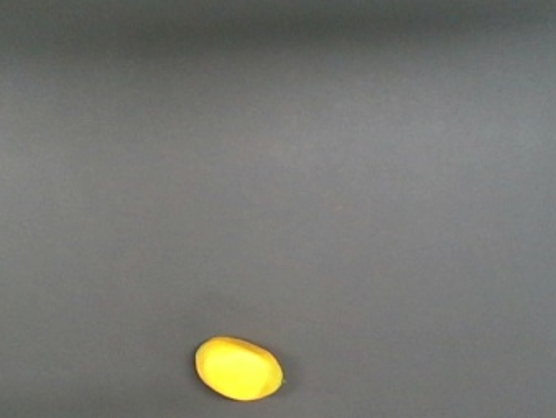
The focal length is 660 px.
Operator: How far is pixel (x=119, y=152) from me, looking through this camera? Reply in plain English.
Robot: 0.576 metres or so.
Operator: how far apart pixel (x=349, y=318) and pixel (x=91, y=157)
Reply in plain English.
Robot: Around 0.273 metres.
Operator: Is pixel (x=397, y=226) more distant from the camera than 0.31 metres? Reply YES or NO.
Robot: YES.
Operator: From the camera, how far is pixel (x=467, y=218)? Reply in plain English.
Robot: The camera is 0.592 metres from pixel (x=467, y=218).
